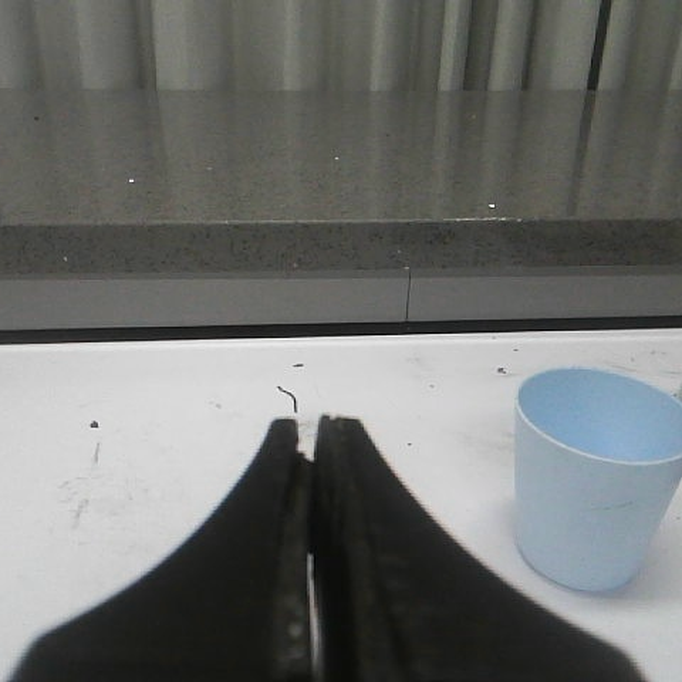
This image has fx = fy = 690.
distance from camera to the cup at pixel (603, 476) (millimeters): 283
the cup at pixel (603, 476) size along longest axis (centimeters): 10
